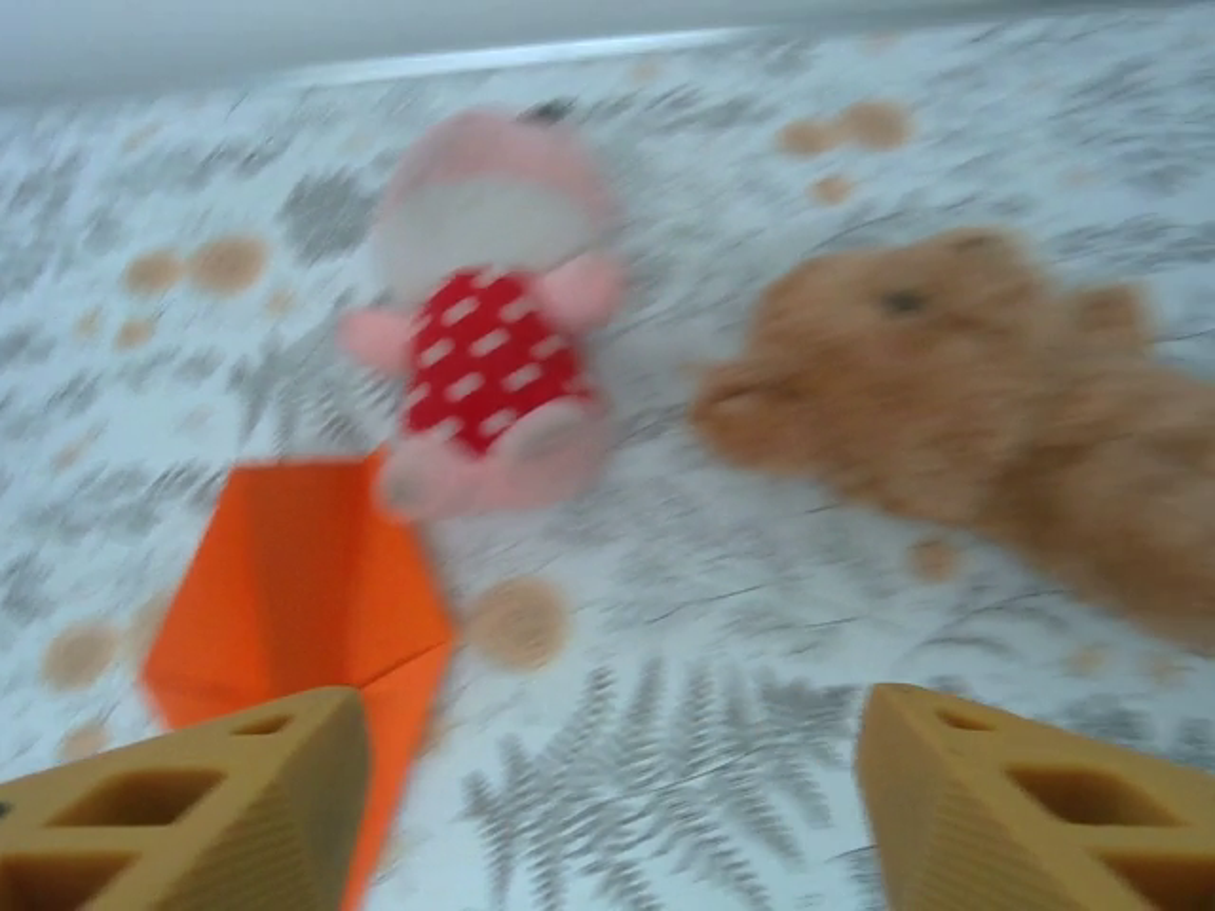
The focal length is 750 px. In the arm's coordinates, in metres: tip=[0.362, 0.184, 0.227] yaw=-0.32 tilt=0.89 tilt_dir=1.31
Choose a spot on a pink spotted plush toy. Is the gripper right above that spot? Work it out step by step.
Pink spotted plush toy: pixel (496, 333)
Spot straight below the gripper: (649, 774)
Offset right in the image ≈ -0.056 m
Offset up in the image ≈ 0.159 m
Image right, in the arm's axes = (cos(yaw), sin(yaw)) = (cos(-0.32), sin(-0.32)) = (0.949, -0.315)
Image up, in the arm's axes = (-sin(yaw), cos(yaw)) = (0.315, 0.949)
Move = offset right × image right + offset up × image up = -0.056 × (0.949, -0.315) + 0.159 × (0.315, 0.949) = (-0.003, 0.169) m
New position = tip + move = (0.362, 0.184) + (-0.003, 0.169) = (0.359, 0.353) m
Distance to move = √((-0.003)² + 0.169²) = 0.169 m
Lined up (within 0.02 m)? 0.169 ≥ 0.02, so no
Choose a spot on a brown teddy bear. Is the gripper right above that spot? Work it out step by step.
Brown teddy bear: pixel (988, 437)
Spot straight below the gripper: (649, 774)
Offset right in the image ≈ 0.122 m
Offset up in the image ≈ 0.106 m
Image right, in the arm's axes = (cos(yaw), sin(yaw)) = (cos(-0.32), sin(-0.32)) = (0.949, -0.315)
Image up, in the arm's axes = (-sin(yaw), cos(yaw)) = (0.315, 0.949)
Move = offset right × image right + offset up × image up = 0.122 × (0.949, -0.315) + 0.106 × (0.315, 0.949) = (0.149, 0.062) m
New position = tip + move = (0.362, 0.184) + (0.149, 0.062) = (0.511, 0.246) m
Distance to move = √(0.149² + 0.062²) = 0.161 m
Lined up (within 0.02 m)? 0.161 ≥ 0.02, so no
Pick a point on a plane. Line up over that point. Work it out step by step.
Plane: pixel (295, 591)
Spot straight below the gripper: (649, 774)
Offset right in the image ≈ -0.142 m
Offset up in the image ≈ 0.068 m
Image right, in the arm's axes = (cos(yaw), sin(yaw)) = (cos(-0.32), sin(-0.32)) = (0.949, -0.315)
Image up, in the arm's axes = (-sin(yaw), cos(yaw)) = (0.315, 0.949)
Move = offset right × image right + offset up × image up = -0.142 × (0.949, -0.315) + 0.068 × (0.315, 0.949) = (-0.113, 0.109) m
New position = tip + move = (0.362, 0.184) + (-0.113, 0.109) = (0.249, 0.293) m
Distance to move = √((-0.113)² + 0.109²) = 0.157 m
Lined up before the move (within 0.02 m)? 0.157 ≥ 0.02, so no
